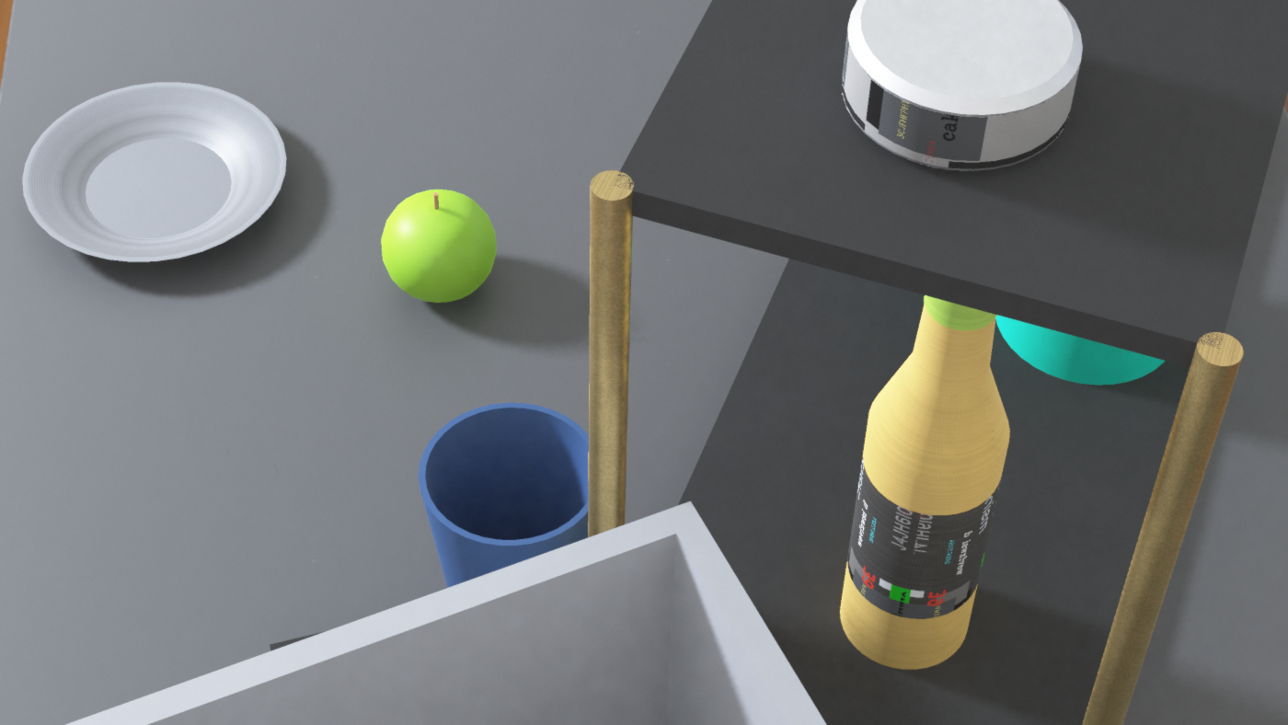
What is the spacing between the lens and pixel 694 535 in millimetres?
903

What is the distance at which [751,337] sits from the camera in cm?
120.4

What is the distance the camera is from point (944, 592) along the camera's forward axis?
3.310 ft

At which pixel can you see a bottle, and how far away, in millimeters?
(926,494), 956 millimeters

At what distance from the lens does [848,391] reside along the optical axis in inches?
45.82

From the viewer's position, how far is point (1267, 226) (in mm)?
1268

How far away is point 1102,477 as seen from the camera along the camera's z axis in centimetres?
113.0

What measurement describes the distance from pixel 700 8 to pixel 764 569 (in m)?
0.430

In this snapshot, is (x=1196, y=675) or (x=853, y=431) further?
(x=853, y=431)

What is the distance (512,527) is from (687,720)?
157mm

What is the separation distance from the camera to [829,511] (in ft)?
3.649

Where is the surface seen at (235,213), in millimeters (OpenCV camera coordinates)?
(-222, -81, 1240)

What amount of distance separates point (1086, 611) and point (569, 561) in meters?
0.302

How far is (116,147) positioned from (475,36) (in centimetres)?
22.3

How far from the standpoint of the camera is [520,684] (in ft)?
3.054

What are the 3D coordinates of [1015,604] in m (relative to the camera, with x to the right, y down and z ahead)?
(0.175, 0.114, 1.078)

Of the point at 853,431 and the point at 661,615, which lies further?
the point at 853,431

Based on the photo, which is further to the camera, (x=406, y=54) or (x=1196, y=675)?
(x=406, y=54)

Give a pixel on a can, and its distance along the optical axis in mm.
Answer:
(961, 78), 809 mm
